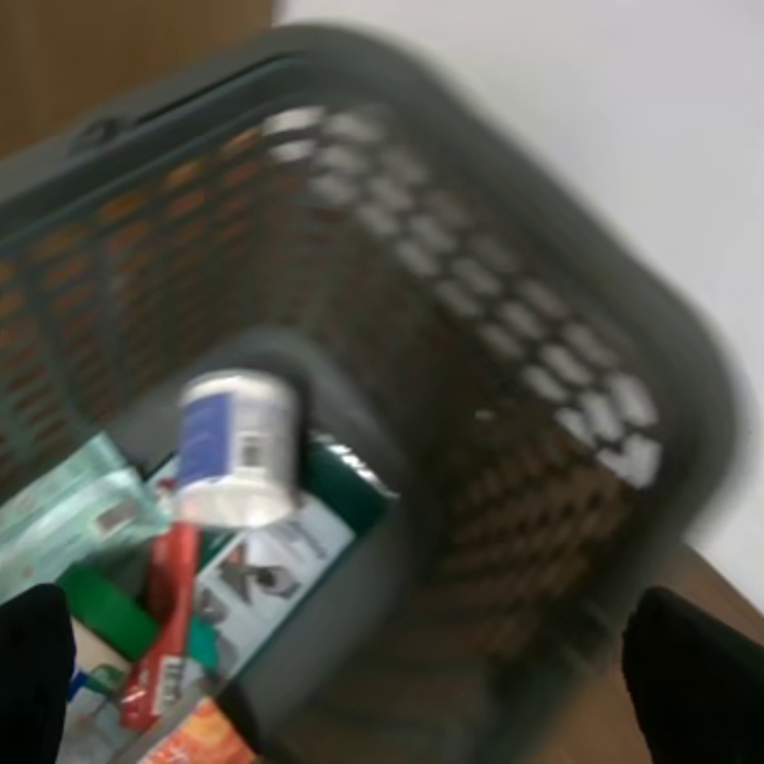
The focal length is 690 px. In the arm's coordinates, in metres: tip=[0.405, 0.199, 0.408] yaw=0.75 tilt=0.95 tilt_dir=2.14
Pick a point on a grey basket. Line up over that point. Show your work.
Grey basket: pixel (281, 215)
Going straight down, the gripper lands at: (187, 706)
Offset right in the picture ≈ 0.023 m
Offset up in the picture ≈ 0.281 m
Picture right, in the arm's axes = (cos(yaw), sin(yaw)) = (cos(0.75), sin(0.75)) = (0.732, 0.682)
Picture up, in the arm's axes = (-sin(yaw), cos(yaw)) = (-0.682, 0.732)
Move = offset right · picture right + offset up · picture up = 0.023 · (0.732, 0.682) + 0.281 · (-0.682, 0.732) = (-0.175, 0.221) m
Target = tip + move = (0.405, 0.199) + (-0.175, 0.221) = (0.230, 0.420) m
Length of the move = √((-0.175)² + 0.221²) = 0.282 m
Lined up before the move (within 0.02 m)? 0.282 ≥ 0.02, so no
